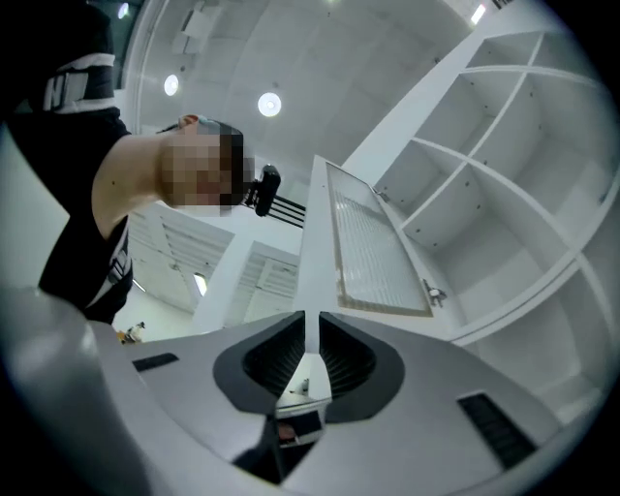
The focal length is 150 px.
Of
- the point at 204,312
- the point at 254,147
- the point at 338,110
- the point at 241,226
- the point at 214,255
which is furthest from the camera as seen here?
the point at 254,147

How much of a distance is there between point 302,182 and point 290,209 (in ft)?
5.764

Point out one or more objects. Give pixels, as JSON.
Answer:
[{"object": "ribbed glass pane", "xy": [373, 256]}]

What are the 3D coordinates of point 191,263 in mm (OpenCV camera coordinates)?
(-2517, 392, 2568)

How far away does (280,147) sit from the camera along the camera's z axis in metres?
3.499

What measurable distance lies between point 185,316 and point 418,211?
24.256 ft

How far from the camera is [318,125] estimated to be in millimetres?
3094

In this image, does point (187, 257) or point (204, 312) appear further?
point (187, 257)

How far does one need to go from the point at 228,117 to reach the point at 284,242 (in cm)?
395.4

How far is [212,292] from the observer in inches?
42.67

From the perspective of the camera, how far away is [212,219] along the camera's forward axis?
60.64 inches

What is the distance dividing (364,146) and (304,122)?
241.0cm

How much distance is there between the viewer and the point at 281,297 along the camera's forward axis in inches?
118.31

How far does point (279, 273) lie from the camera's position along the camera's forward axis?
241.0cm

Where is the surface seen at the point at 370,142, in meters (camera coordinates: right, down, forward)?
(0.736, -1.256, 1.523)

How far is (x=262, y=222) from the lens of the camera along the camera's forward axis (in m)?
1.847

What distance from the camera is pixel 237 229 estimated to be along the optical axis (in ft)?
5.321

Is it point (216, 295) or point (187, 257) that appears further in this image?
point (187, 257)
